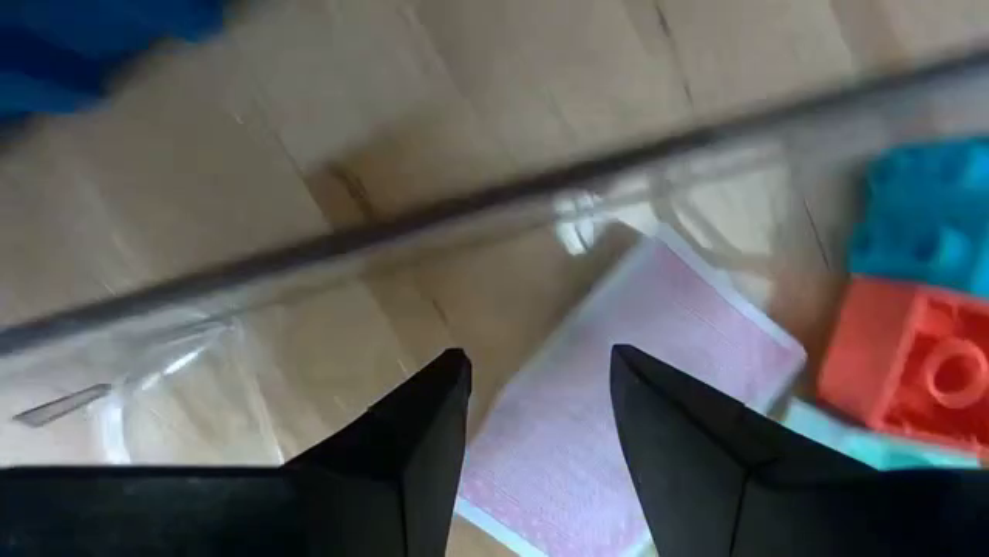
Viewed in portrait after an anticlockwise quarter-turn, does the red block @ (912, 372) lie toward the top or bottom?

top

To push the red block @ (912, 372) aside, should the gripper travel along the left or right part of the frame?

right

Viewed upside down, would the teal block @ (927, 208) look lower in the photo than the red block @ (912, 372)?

yes

